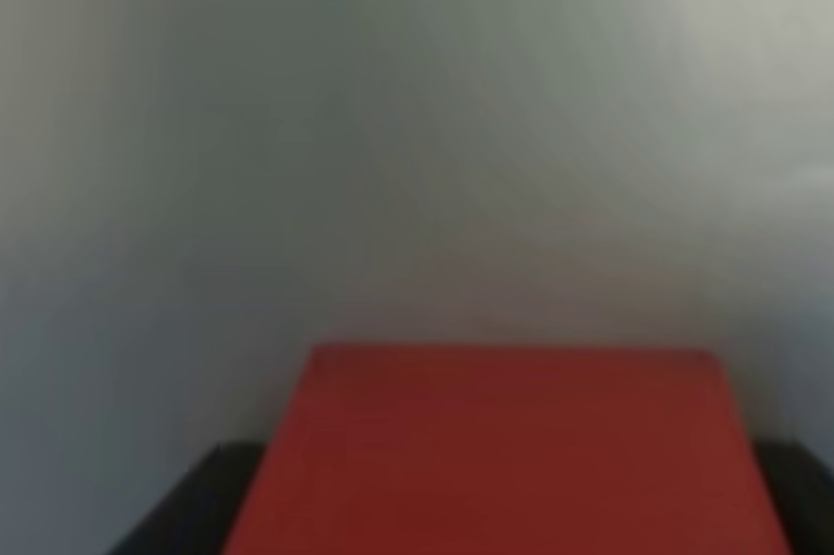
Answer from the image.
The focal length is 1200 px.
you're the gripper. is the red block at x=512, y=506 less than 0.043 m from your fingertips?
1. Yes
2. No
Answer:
1.
